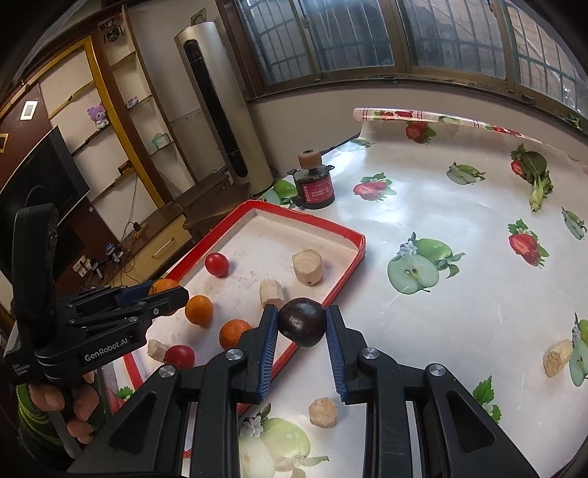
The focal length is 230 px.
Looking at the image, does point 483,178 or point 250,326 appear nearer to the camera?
point 250,326

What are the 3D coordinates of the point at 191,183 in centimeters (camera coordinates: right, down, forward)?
(-98.7, -63.9, 183.0)

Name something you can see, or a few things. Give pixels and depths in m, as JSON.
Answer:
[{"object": "dark jar", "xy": [315, 189], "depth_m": 0.330}, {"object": "table", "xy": [459, 324], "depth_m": 0.171}]

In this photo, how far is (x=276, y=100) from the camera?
1535 mm

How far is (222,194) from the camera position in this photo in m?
1.203

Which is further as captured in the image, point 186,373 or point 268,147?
point 268,147

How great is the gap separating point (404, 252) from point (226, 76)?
74.83 inches

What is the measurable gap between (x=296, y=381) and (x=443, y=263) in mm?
201

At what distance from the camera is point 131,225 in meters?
1.633

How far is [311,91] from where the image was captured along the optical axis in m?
1.288

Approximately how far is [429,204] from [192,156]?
2.081 meters

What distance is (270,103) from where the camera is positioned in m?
1.593

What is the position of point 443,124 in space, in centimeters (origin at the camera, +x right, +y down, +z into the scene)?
(32.3, -28.9, 37.1)

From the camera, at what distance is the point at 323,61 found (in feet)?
3.978

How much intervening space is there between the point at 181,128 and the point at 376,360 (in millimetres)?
2227

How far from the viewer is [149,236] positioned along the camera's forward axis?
4.821 ft

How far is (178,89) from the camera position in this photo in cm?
138.8

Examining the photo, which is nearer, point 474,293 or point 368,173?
point 474,293
